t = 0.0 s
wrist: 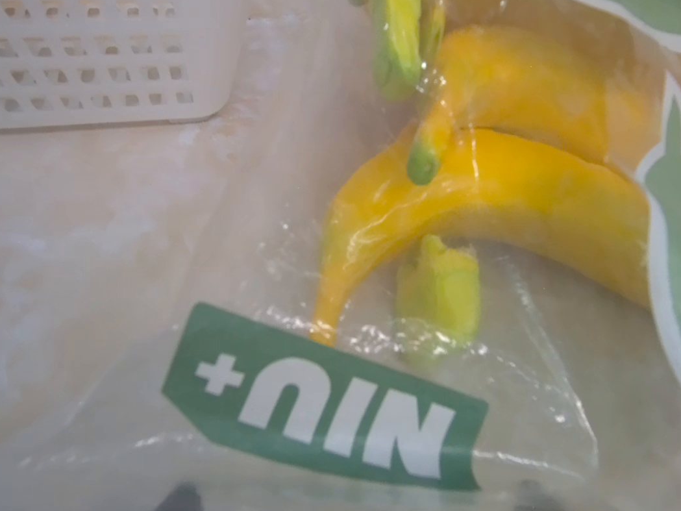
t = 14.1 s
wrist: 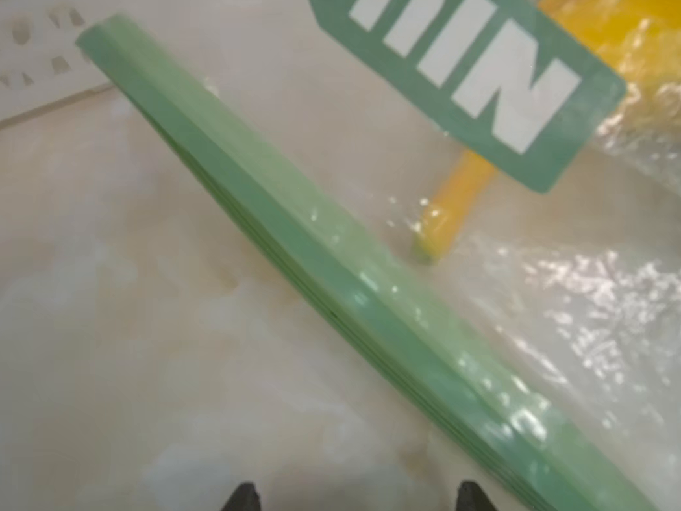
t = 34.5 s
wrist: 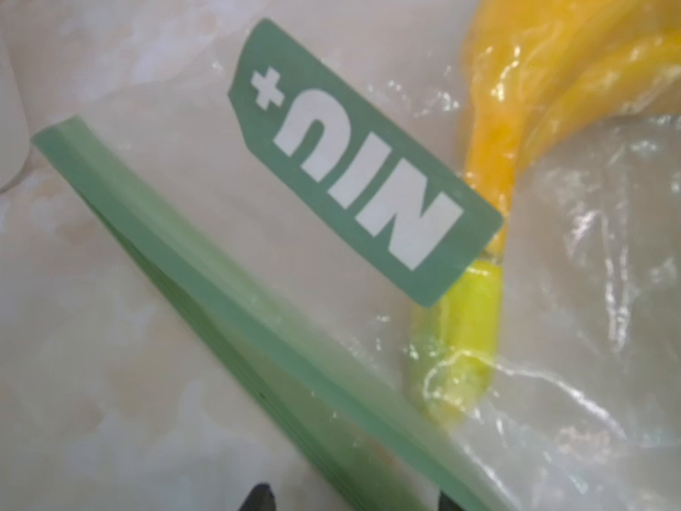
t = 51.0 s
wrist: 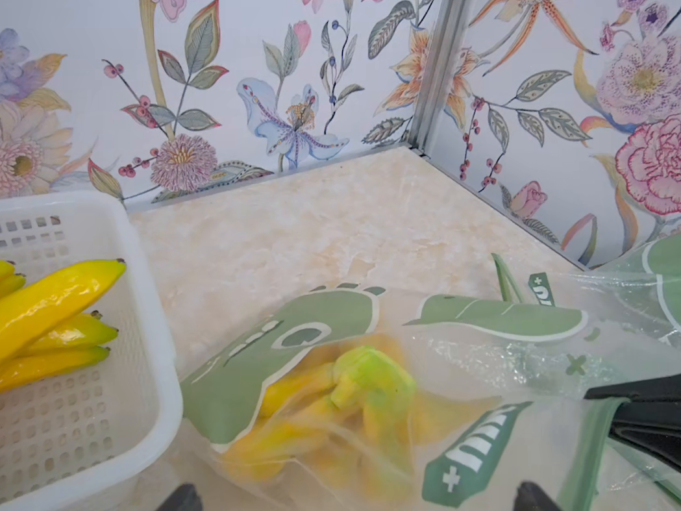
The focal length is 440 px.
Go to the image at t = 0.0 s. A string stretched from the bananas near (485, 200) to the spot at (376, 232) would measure 3.8 centimetres.
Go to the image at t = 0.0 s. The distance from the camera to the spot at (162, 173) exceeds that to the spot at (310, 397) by 8.1 centimetres.
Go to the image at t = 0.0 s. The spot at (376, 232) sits 13.9 centimetres from the camera.
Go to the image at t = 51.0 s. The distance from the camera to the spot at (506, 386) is 20.5 centimetres.
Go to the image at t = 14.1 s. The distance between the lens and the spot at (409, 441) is 10.6 centimetres.
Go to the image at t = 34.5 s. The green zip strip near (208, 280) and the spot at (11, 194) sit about 7.2 centimetres from each other.
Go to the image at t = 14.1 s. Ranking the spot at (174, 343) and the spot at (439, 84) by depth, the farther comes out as the spot at (174, 343).
